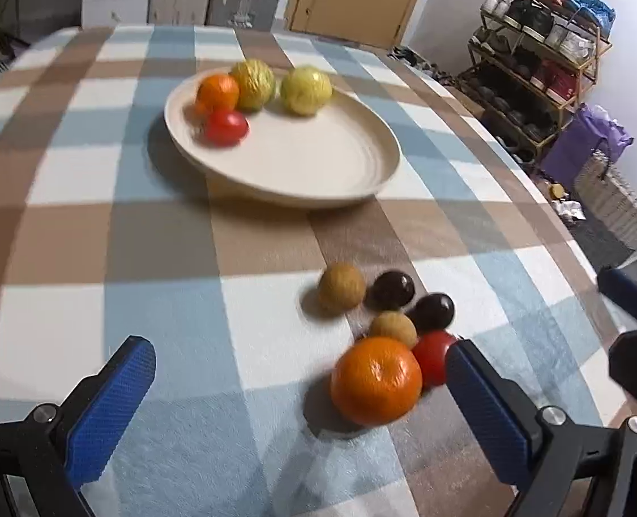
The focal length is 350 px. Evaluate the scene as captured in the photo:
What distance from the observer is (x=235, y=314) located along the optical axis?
0.197 m

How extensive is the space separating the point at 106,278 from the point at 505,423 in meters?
0.208

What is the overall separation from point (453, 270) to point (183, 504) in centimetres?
25.6

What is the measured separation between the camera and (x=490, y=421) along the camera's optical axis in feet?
0.249

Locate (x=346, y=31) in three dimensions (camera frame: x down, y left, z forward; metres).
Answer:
(-1.882, -0.262, 2.464)

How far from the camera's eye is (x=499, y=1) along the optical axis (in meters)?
1.360

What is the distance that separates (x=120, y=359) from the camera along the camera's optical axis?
0.279ft

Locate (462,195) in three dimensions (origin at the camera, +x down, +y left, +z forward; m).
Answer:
(-0.068, -0.162, 0.361)

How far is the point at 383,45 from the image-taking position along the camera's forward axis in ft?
8.741

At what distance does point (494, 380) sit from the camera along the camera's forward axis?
0.267 feet

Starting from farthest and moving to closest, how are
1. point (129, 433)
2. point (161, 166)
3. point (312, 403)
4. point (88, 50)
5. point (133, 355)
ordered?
point (88, 50) → point (161, 166) → point (312, 403) → point (129, 433) → point (133, 355)

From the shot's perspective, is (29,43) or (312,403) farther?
(29,43)

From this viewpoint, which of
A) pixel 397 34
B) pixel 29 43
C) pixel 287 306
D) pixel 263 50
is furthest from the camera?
pixel 397 34

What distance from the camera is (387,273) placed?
0.230 m

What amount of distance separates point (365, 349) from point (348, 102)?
296mm

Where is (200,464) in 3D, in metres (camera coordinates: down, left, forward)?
(0.100, 0.055, 0.140)

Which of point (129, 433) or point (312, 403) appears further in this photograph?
point (312, 403)

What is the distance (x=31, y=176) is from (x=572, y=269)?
576 millimetres

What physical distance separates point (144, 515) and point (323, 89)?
14.83 inches

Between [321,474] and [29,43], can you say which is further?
[29,43]

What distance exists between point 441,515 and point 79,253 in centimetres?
27.2

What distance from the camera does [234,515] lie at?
0.129 m

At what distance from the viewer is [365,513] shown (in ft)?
0.477
